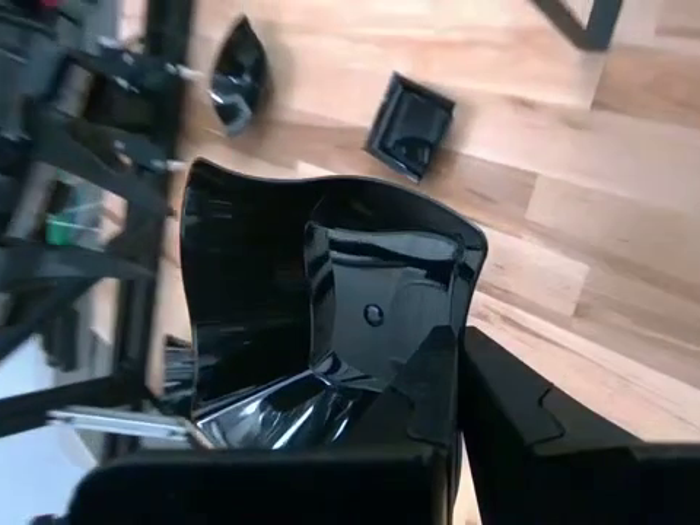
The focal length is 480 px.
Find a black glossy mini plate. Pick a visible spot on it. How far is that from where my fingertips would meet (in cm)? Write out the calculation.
Where the fingertips would meet: at (462, 343), depth ≈ 10.9 cm
Black glossy mini plate: at (414, 111), depth ≈ 34.8 cm
Forward = object depth − fingertip depth = 34.8 − 10.9 = 23.9 cm
Right of the fingertips ≈ -1.2 cm
Down from the fingertips ≈ -12.9 cm
Total distance = √(forward² + right² + down²) = √(23.9² + (-1.2)² + (-12.9)²) = 27.2 cm
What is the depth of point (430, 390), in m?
0.073
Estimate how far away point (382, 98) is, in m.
0.372
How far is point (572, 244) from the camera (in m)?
0.291
